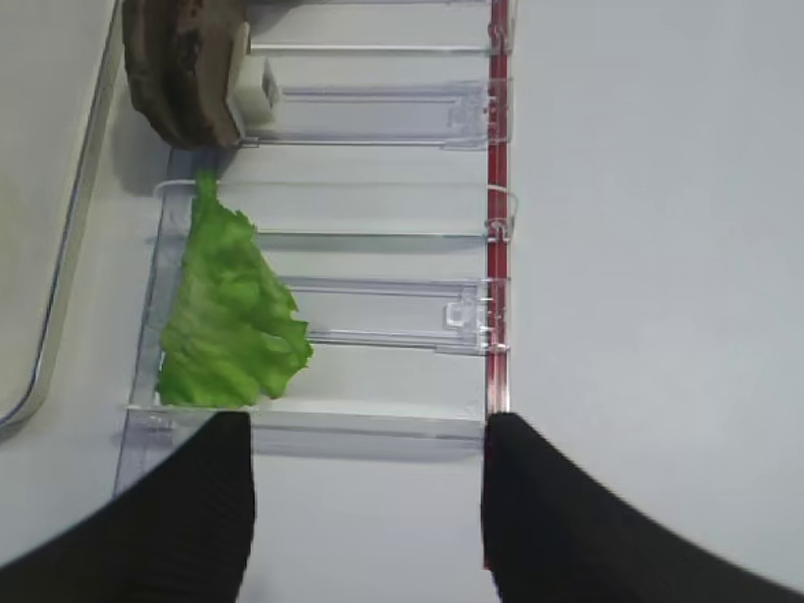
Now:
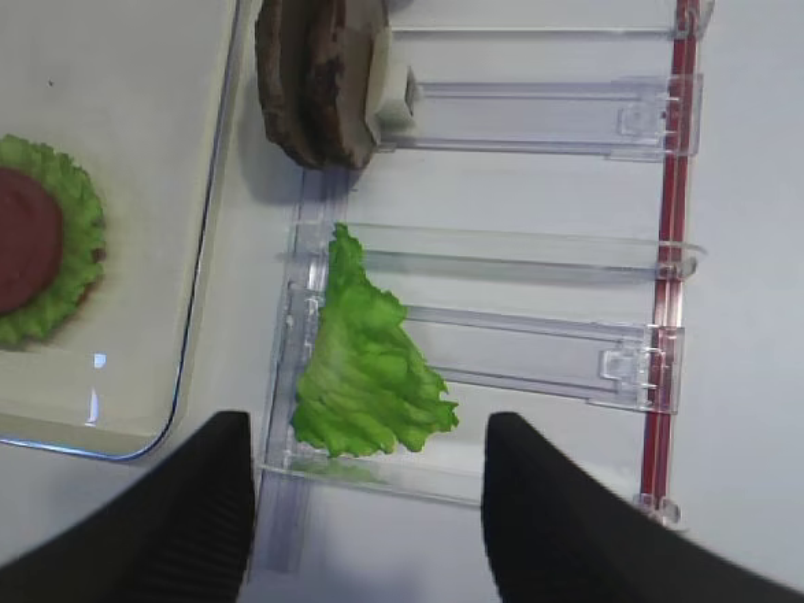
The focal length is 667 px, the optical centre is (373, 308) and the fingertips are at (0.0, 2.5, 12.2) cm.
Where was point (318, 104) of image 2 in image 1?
[179, 69]
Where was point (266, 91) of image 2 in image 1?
[131, 58]
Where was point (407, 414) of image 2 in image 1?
[264, 347]
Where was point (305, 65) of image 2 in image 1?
[167, 37]
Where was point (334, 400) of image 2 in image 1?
[196, 347]
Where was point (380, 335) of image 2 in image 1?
[232, 256]
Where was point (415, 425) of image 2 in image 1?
[275, 364]
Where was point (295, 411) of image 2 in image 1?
[159, 374]
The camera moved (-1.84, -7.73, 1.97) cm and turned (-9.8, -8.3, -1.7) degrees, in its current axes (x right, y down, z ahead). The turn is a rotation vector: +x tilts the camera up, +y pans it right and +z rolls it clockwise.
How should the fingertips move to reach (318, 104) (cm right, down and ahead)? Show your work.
In image 1: (179, 69)
Lens distortion: small
Corrected for the turn = (179, 69) rotated by (9.8, 8.3, 1.7) degrees = (278, -64)
Shift in y = -64 - 104 = -168 px
Pixels from centre = -64 - 308 = -372 px
Depth = (focal length * move down - pixels from centre * move ahead) / shift = (667 * (-7.73) - (-372) * 1.97) / (-168) = (-5155.91 - (-732.84)) / (-168) = -4423.07 / (-168) = 26.3 cm
Right of the camera = (x - centre x) * depth / focal length = (318 - 373) * 26.3 / 667 = -2.2 cm
Down from the camera = (y - centre y) * depth / focal length = (104 - 308) * 26.3 / 667 = -8.0 cm
Offset = (right, down, depth) - fingertips = (-2.2, -8.0, 26.3) - (0.0, 2.5, 12.2) = (-2.2, -10.5, 14.1) cm
Would the fingertips close on that exact spot? no
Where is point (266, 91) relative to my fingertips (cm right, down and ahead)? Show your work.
In image 1: (131, 58)
Lens distortion: small
Corrected for the turn = (131, 58) rotated by (9.8, 8.3, 1.7) degrees = (230, -75)
Shift in y = -75 - 91 = -166 px
Pixels from centre = -75 - 308 = -383 px
Depth = (focal length * move down - pixels from centre * move ahead) / shift = (667 * (-7.73) - (-383) * 1.97) / (-166) = (-5155.91 - (-754.51)) / (-166) = -4401.4 / (-166) = 26.5 cm
Right of the camera = (x - centre x) * depth / focal length = (266 - 373) * 26.5 / 667 = -4.3 cm
Down from the camera = (y - centre y) * depth / focal length = (91 - 308) * 26.5 / 667 = -8.6 cm
Offset = (right, down, depth) - fingertips = (-4.3, -8.6, 26.5) - (0.0, 2.5, 12.2) = (-4.3, -11.1, 14.3) cm
Would the fingertips close on that exact spot? no
